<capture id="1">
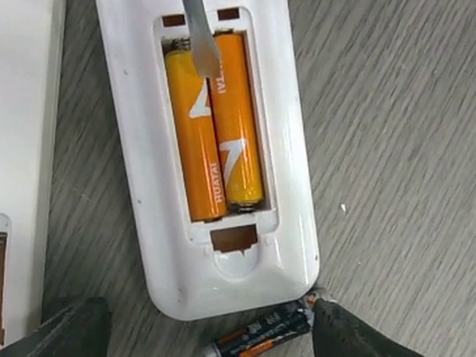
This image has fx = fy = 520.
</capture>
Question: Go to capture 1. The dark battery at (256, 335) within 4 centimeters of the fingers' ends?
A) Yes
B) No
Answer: A)

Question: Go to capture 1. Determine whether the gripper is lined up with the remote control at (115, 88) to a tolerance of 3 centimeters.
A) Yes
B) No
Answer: B)

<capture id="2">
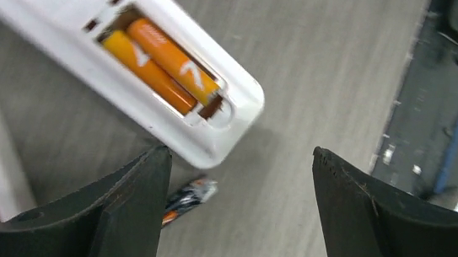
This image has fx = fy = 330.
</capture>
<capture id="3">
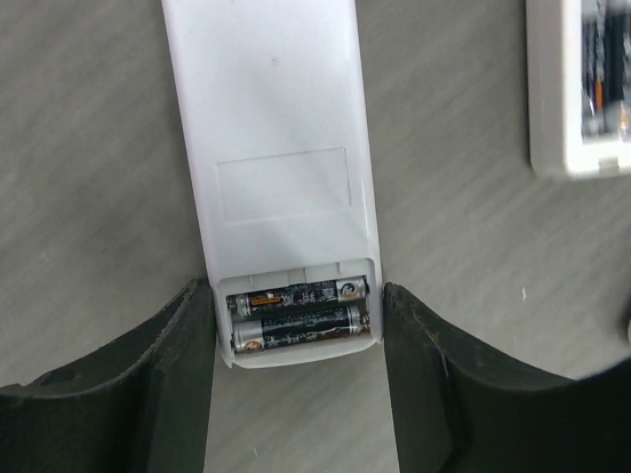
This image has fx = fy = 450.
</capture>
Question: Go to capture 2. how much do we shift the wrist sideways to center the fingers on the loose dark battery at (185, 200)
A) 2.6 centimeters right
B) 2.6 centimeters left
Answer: B)

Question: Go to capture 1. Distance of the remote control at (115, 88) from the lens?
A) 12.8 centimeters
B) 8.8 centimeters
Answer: A)

